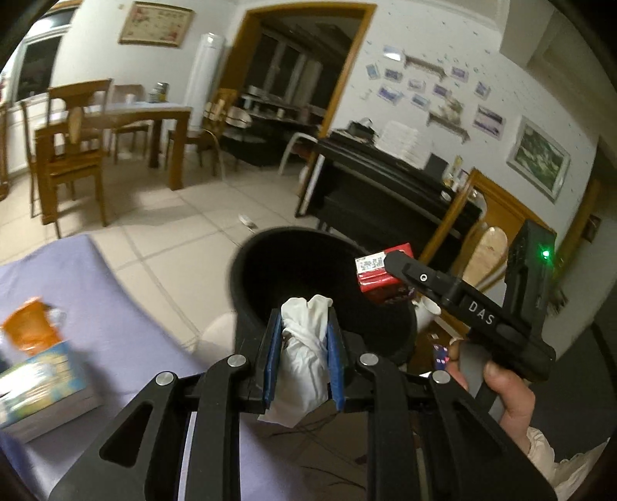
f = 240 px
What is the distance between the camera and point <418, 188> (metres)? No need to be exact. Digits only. 1.41
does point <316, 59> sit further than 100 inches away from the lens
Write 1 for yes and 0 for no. 1
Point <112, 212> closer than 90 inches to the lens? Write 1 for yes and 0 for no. 1
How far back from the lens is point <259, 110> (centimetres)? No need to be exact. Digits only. 311
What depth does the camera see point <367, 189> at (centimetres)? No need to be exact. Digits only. 186
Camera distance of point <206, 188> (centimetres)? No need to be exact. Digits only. 207
